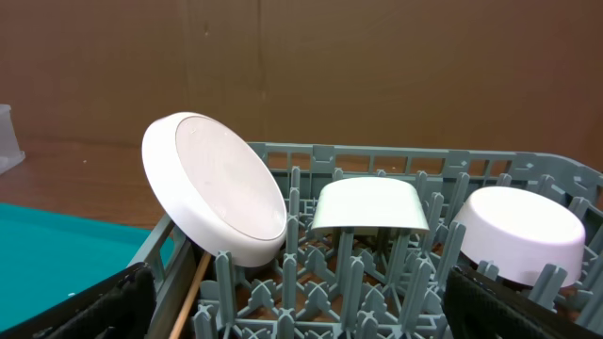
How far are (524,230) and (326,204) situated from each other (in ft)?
0.61

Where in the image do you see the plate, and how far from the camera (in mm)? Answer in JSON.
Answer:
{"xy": [221, 188], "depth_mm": 288}

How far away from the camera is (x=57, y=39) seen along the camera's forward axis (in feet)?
1.96

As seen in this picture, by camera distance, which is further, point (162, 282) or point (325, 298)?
point (325, 298)

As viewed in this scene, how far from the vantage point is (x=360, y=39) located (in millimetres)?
543

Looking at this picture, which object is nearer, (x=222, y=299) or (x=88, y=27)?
(x=222, y=299)

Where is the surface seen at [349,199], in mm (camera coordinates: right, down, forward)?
(47, 29, 289)

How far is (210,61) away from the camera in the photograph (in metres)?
0.59

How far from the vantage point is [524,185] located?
44.6 cm

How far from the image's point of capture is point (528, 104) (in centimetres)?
55.9

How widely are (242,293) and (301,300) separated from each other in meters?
0.06

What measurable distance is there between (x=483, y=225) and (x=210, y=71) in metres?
0.52

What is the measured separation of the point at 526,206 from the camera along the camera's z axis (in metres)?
0.31

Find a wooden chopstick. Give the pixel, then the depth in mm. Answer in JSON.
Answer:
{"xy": [193, 288], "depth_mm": 287}

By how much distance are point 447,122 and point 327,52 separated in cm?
26.7

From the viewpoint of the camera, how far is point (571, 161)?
1.360 feet

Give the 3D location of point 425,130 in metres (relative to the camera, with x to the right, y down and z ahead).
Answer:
(0.249, -0.074, 0.600)

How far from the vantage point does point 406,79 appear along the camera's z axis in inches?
22.20
